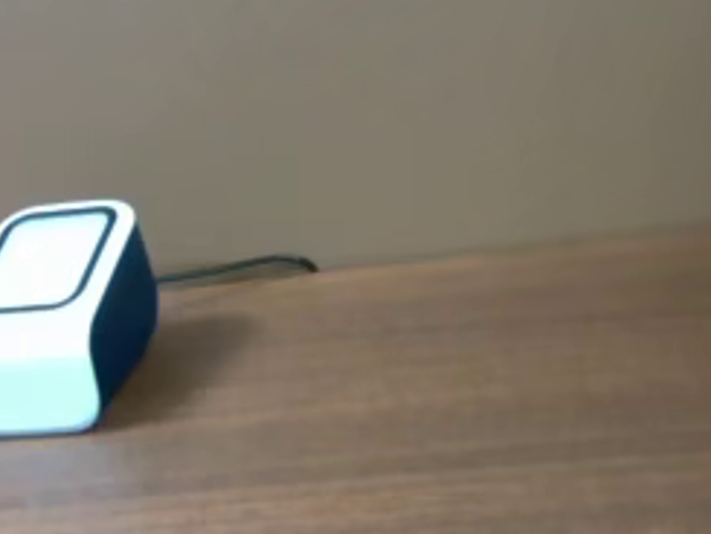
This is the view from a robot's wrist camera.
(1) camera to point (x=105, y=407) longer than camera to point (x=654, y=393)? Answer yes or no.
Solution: yes
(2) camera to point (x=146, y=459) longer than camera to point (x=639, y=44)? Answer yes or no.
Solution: no
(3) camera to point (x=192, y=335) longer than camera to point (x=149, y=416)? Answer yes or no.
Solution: yes
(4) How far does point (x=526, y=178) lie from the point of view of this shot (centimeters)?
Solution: 61.2
